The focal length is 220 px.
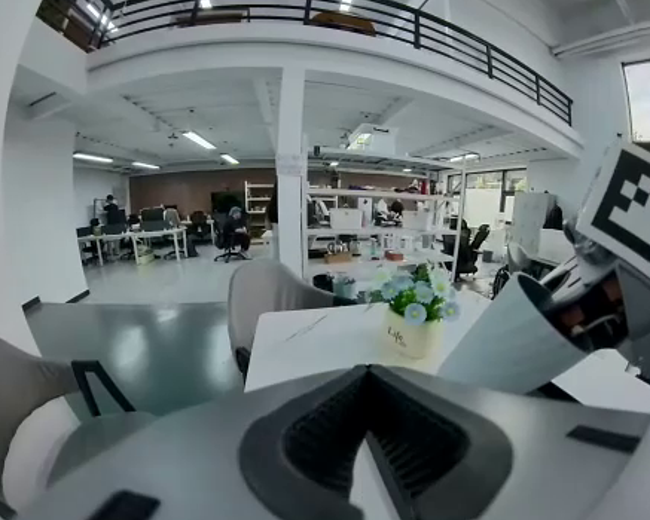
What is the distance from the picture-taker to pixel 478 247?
3410 mm

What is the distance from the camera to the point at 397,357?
1.316 ft

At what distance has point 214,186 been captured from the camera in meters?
5.620

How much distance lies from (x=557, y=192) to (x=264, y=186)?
6904mm

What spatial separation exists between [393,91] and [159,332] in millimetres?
3419

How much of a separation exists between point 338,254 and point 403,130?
2.953m

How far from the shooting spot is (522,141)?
3056mm

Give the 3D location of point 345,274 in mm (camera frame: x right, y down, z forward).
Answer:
(206, 144, 2232)

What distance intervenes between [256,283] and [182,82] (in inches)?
118.03

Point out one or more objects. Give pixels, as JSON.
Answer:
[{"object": "cup", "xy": [519, 340]}]

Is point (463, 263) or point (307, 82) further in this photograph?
point (463, 263)

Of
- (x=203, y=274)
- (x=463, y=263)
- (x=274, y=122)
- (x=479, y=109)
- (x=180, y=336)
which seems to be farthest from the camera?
(x=203, y=274)

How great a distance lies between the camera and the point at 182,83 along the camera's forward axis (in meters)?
2.151

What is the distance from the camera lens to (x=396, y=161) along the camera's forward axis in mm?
2387

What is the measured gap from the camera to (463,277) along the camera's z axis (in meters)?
3.187

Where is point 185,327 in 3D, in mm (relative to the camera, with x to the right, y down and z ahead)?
(-1330, 635, 1950)

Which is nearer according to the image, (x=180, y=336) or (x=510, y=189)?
(x=180, y=336)

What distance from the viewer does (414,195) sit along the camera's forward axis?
7.553 feet
